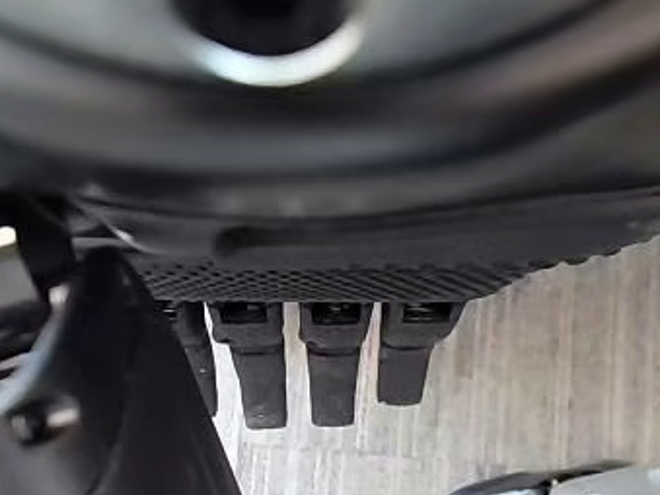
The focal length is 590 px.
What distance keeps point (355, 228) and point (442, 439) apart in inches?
21.13

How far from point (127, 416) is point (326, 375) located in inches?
4.31

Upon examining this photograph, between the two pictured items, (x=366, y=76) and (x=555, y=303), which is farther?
(x=555, y=303)

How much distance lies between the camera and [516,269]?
9.1cm

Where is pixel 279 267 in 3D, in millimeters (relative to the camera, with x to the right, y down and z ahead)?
(-7, 3, 83)

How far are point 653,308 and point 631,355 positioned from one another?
0.05 metres

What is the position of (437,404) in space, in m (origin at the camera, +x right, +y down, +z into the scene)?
(0.107, 0.156, 0.573)

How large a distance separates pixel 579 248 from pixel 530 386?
0.53 meters

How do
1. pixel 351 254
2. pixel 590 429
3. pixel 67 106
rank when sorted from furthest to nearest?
pixel 590 429 > pixel 351 254 > pixel 67 106

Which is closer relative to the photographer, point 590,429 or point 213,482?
point 213,482

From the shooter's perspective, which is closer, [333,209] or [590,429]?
[333,209]

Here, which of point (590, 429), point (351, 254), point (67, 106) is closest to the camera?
point (67, 106)

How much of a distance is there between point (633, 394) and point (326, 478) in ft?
1.01

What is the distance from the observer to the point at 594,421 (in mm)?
551

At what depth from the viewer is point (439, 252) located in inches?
3.12

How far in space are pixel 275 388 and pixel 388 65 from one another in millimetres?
121

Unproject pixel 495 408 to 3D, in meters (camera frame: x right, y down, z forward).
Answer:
(0.162, 0.157, 0.563)

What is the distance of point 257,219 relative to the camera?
67 millimetres

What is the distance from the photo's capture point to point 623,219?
79 millimetres

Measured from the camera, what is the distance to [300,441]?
58.0cm

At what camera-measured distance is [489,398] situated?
1.858ft

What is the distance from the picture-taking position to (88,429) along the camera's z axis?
0.05 metres

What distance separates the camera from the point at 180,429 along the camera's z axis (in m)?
0.06
